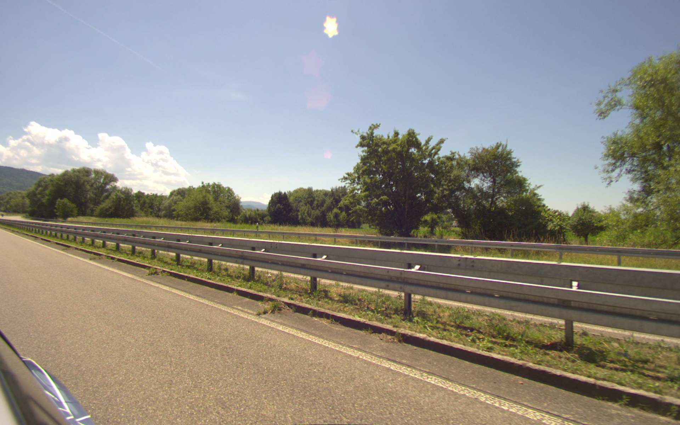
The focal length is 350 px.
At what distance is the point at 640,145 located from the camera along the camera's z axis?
17.1m

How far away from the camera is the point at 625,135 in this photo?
17.6 m

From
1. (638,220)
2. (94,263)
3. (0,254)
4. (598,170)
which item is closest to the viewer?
(94,263)

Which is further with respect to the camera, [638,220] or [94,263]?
[638,220]

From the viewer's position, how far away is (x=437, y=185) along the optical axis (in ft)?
83.4

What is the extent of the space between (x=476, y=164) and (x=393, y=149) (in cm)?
513

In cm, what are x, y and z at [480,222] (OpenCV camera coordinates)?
(1006, 77, 2432)

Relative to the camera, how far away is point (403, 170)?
2354 cm

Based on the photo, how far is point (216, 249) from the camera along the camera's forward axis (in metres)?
8.16

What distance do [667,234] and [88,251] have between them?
28437mm

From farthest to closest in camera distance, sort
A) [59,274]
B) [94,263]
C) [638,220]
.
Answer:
[638,220]
[94,263]
[59,274]

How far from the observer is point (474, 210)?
20578mm

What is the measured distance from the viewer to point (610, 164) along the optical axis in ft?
69.3

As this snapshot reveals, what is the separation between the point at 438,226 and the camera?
23.5m

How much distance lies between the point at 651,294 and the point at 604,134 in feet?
63.1

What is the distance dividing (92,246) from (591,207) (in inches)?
1626

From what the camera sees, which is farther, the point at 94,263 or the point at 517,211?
the point at 517,211

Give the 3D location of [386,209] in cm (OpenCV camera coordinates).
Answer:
(431, -14, 2949)

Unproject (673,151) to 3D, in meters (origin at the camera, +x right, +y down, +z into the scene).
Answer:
(16.58, -2.85, 17.31)

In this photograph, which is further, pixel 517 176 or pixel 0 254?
pixel 517 176

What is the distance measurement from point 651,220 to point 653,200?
5.25m

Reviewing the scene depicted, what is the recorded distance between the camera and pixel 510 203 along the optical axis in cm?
2164

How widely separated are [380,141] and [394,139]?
1136 millimetres
